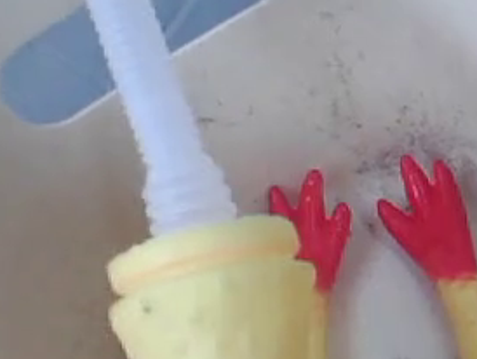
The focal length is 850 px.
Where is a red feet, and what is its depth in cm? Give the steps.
Position in the image: (432, 229)
Opposite edges: (387, 229), (465, 212)
Apparent size = sqrt((465 - 387)^2 + (229 - 212)^2) = 80 px
Physical size: about 2.5 cm
Depth = focal length * physical size / apparent size = 850 * 2.5 / 80 = 26.6 cm
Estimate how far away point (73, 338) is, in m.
0.235
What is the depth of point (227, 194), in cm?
15.7
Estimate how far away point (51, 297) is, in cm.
22.3
